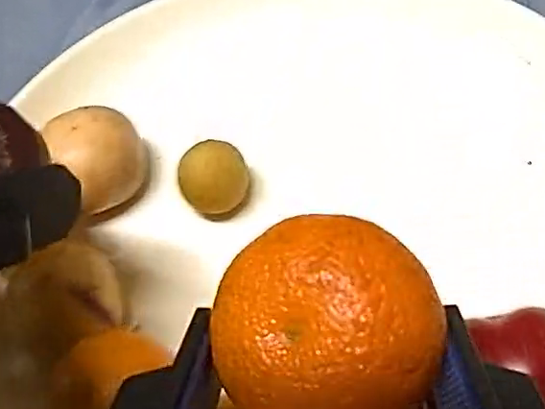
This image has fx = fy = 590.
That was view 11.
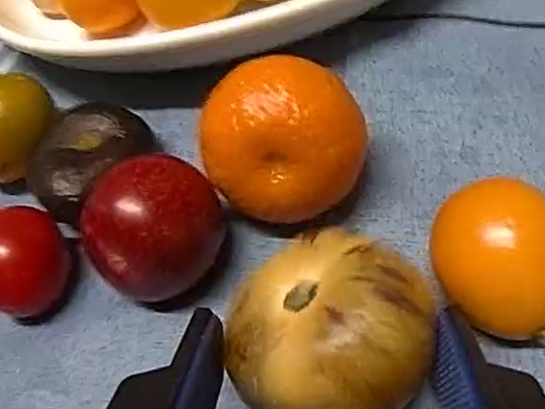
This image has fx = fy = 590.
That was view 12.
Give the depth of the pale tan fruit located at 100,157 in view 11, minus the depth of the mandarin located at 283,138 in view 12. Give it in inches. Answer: 1.9 inches.
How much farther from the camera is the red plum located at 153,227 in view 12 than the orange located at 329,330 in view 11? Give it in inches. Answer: 1.7 inches.
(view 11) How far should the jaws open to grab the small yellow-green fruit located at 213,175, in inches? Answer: 1.0 inches.
